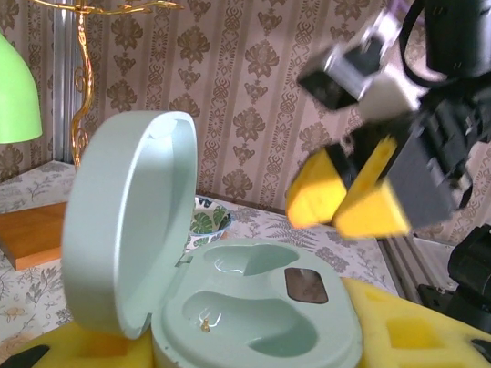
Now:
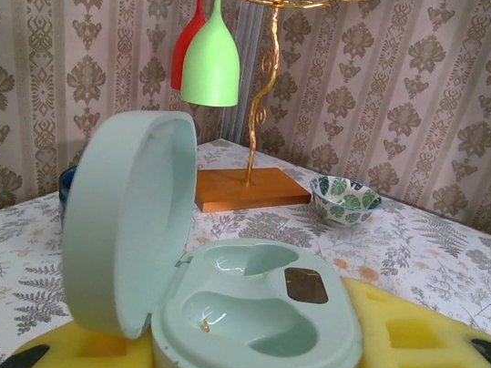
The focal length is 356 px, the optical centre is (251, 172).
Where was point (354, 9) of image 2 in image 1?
[186, 12]
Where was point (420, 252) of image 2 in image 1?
hidden
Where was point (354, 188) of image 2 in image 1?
[204, 205]
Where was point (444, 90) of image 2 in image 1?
[282, 94]
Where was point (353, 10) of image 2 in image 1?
[185, 13]
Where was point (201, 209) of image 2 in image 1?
[15, 267]
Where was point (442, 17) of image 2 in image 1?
[271, 23]
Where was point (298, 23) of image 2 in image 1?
[127, 25]
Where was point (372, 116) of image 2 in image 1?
[218, 123]
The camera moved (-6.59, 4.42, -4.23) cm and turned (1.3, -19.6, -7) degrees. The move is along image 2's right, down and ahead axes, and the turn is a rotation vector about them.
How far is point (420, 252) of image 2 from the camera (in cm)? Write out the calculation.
Match in image 1: hidden, so can't triangulate
Estimated depth ≈ 56.1 cm
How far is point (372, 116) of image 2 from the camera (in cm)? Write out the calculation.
Match in image 1: (218, 123)
Lens distortion: small
Without the rotation = (218, 123) rotated by (-1.3, 19.6, 7) degrees = (347, 134)
Shift in x = 347 - 372 = -25 px
Pixels from centre = 347 - 251 = 96 px
Depth = (focal length × move right - pixels from centre × move ahead) / shift = (356 × (-6.59) - 96 × (-4.23)) / (-25) = (-2346.04 - (-406.08)) / (-25) = -1939.96 / (-25) = 77.6 cm
